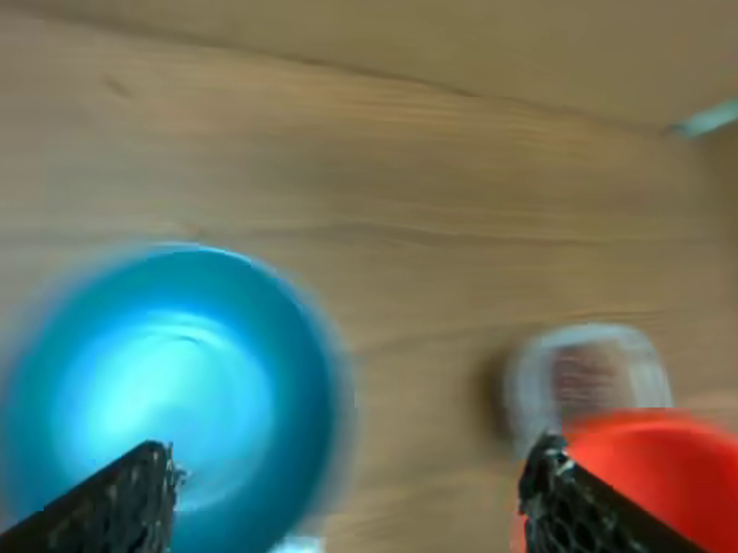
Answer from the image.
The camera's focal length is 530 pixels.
> The bowl at x=162, y=400: still ahead of the fingertips after they advance 11 cm in the direction they face? Reply YES or NO.
YES
> Which way must you shift to be aligned with the bowl at x=162, y=400: left or right?
left
